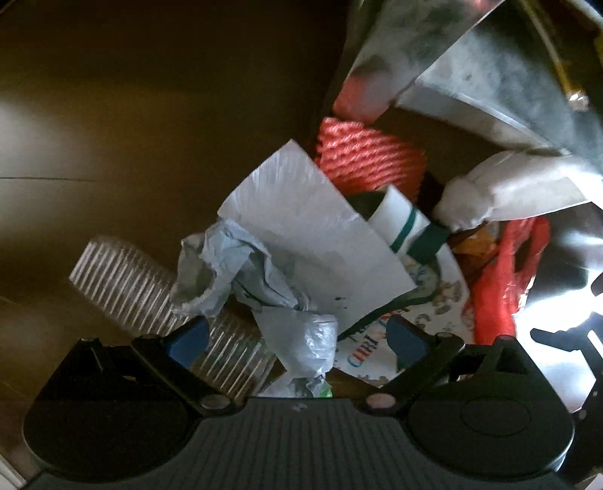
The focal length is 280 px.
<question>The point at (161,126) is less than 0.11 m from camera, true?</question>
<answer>no</answer>
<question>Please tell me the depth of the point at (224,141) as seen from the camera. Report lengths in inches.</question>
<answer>approximately 7.1 in</answer>
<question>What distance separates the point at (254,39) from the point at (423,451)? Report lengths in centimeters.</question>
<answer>approximately 24.7 cm</answer>
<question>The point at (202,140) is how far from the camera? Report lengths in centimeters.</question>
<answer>approximately 17.8 cm</answer>
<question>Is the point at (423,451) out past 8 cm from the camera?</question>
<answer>no</answer>
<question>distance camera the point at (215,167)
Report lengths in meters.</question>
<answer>approximately 0.182 m</answer>
